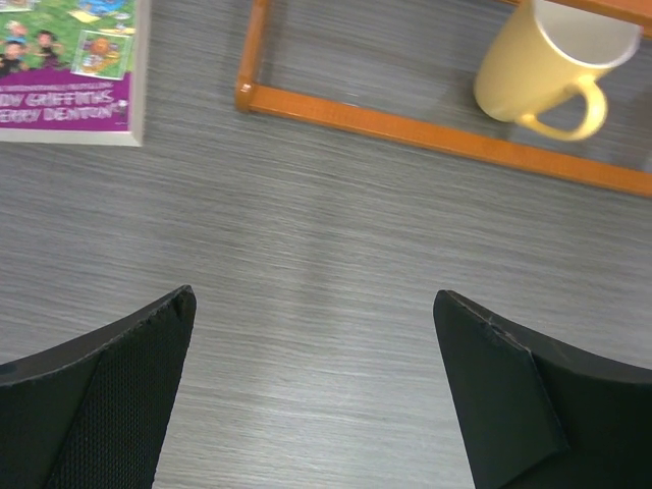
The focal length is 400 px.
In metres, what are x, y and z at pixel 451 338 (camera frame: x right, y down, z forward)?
(0.041, 0.030, 0.130)

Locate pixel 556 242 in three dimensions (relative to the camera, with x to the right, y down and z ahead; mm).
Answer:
(215, -3, 371)

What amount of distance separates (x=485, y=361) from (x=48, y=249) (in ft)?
1.090

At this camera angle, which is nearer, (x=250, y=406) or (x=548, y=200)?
(x=250, y=406)

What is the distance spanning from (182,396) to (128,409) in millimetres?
234

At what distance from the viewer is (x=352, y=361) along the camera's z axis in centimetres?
33.0

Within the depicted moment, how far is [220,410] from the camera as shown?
0.310m

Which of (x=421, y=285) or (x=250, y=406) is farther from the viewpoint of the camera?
(x=421, y=285)

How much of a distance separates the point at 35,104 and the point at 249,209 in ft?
0.591

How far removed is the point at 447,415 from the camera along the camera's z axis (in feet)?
1.097

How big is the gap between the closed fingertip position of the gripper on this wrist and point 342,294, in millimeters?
189

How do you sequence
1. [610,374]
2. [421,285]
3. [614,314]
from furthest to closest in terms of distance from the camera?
[614,314] → [421,285] → [610,374]

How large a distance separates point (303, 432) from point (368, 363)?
0.075 meters

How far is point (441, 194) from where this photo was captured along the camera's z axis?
36.2 centimetres

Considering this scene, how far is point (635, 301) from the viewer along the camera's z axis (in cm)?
37.4

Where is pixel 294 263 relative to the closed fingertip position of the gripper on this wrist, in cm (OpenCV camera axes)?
(-2.3, -0.4, 18.5)

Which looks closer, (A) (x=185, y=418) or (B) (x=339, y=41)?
(A) (x=185, y=418)

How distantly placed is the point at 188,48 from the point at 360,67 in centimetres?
15.3

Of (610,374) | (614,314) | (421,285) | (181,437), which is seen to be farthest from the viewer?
(614,314)

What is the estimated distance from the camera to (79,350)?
86mm

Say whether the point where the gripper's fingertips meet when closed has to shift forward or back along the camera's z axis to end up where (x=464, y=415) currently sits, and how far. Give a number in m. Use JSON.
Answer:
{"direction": "back", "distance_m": 0.028}

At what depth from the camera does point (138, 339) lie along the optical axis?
0.101m

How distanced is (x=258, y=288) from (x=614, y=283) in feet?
1.088

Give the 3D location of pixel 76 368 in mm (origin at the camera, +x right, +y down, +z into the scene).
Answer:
(-48, 23, 76)

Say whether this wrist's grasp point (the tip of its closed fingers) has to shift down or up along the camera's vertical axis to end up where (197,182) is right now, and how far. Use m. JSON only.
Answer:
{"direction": "up", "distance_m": 0.071}

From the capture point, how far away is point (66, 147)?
32.3cm

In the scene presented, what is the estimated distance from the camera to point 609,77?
40.4cm
